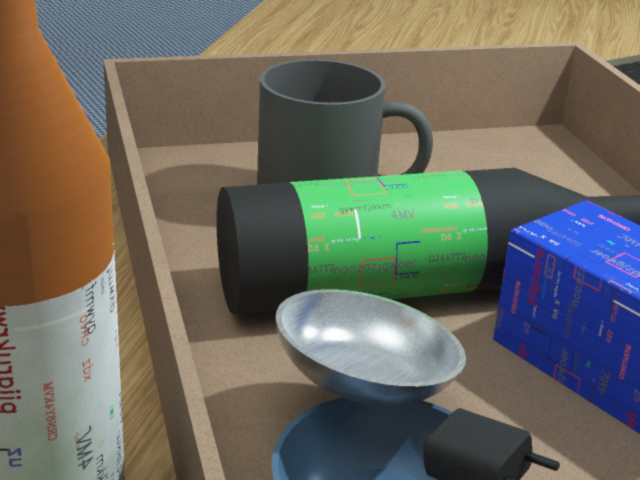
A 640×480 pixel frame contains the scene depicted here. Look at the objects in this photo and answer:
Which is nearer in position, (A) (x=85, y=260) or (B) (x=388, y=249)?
(A) (x=85, y=260)

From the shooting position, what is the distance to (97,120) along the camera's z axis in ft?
10.031

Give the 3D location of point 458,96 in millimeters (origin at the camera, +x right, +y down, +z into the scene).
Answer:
(117, -121, 891)

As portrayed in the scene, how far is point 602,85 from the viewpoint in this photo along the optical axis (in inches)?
33.79

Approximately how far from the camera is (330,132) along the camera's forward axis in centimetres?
69.6

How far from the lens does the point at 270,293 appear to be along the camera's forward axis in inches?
23.90

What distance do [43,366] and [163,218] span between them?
0.359 metres

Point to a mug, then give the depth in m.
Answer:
(327, 128), 0.694 m

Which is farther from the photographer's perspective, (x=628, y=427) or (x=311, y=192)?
(x=311, y=192)

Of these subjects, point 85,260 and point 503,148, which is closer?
point 85,260

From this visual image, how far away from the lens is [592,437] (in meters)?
0.555

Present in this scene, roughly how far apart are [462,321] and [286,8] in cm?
64.6

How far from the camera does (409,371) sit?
1.780 feet

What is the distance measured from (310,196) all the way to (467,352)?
12.9cm

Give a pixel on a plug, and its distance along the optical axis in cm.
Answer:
(480, 450), 46.2 cm

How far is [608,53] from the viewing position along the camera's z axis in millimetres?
1119

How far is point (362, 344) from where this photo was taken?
55.8cm

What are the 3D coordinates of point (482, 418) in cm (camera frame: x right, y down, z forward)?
(7.4, 8.1, 48.2)

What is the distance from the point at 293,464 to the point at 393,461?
5.5 cm
